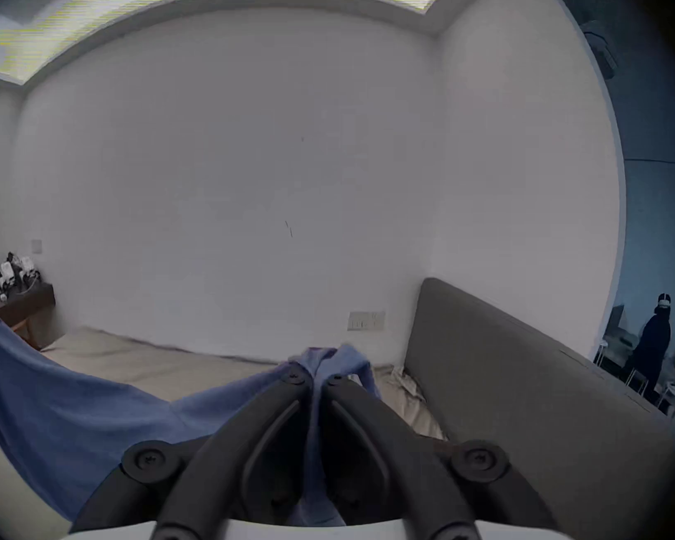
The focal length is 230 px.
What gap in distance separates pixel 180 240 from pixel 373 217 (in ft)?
2.863

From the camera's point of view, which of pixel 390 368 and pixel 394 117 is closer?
pixel 394 117

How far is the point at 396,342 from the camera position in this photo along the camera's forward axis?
46.85 inches

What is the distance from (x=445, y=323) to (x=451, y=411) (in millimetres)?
357

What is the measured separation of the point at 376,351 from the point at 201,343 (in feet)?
2.957

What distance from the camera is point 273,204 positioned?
3.059ft

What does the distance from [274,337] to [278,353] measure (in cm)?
8.9

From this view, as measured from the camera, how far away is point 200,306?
0.964 m

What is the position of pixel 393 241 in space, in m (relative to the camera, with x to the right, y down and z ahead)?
(0.258, -0.131, 1.061)

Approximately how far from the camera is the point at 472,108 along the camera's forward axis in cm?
77.5

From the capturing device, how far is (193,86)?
721mm

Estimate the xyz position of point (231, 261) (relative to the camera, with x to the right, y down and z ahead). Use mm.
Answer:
(-460, -37, 949)

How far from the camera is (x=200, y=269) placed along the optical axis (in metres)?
0.928

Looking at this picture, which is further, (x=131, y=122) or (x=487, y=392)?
(x=131, y=122)

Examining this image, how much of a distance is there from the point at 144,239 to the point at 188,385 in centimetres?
69.9

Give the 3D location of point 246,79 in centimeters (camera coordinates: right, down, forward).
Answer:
(-38.5, -86.2, 77.0)

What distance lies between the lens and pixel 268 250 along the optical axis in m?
0.970

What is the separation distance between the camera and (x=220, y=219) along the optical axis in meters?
0.901

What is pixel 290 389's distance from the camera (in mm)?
84

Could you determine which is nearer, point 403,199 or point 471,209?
point 471,209

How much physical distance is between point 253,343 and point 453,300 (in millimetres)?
916
